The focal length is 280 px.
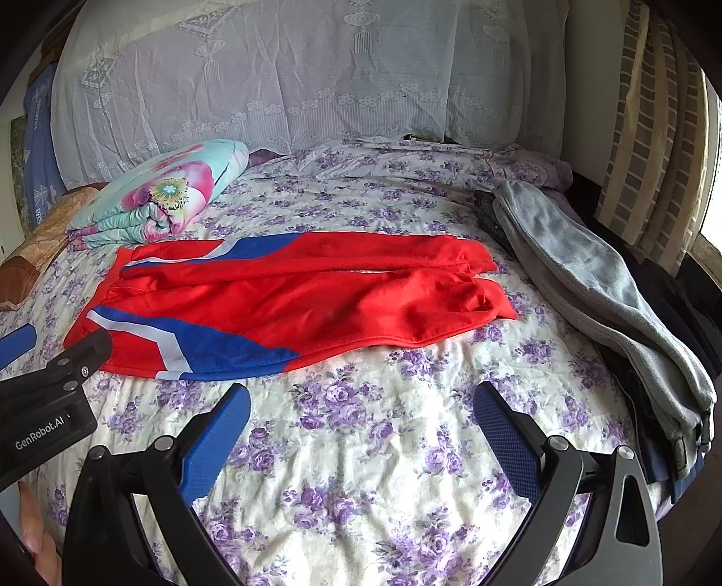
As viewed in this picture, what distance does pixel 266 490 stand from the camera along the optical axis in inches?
6.69

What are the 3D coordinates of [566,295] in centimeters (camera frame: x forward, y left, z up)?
(34.0, -31.1, 1.9)

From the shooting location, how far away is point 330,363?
0.887 ft

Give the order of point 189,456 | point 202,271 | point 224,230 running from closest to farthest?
point 189,456, point 202,271, point 224,230

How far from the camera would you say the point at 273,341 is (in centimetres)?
28.7

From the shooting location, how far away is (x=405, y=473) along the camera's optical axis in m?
0.187

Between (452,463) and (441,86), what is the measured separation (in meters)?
0.820

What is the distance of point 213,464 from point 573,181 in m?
1.020

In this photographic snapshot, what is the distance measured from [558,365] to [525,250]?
229mm

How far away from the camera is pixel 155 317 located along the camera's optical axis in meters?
0.293

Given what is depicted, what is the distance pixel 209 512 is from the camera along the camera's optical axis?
148 mm

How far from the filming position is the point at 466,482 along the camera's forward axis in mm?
184

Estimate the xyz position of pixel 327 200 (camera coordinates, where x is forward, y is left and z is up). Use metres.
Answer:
(0.610, 0.081, 0.250)

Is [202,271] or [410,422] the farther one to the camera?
[202,271]

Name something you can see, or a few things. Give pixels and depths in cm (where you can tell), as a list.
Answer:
- floral purple sheet (361, 451): 20.2 cm
- curtain (654, 149)

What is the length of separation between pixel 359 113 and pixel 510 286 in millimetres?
604

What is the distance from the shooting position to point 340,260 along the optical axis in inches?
14.92

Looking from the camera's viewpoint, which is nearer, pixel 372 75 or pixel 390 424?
pixel 390 424
